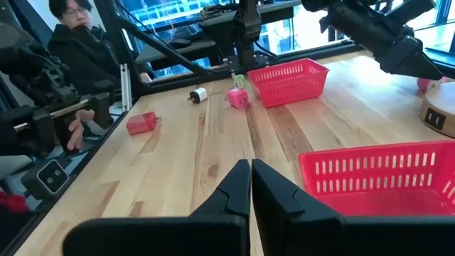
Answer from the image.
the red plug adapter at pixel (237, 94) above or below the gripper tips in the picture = above
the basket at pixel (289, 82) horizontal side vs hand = right
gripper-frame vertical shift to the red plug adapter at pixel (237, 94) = down: 0.05 m
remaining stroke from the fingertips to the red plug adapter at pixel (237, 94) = 0.40 m
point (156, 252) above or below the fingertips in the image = below
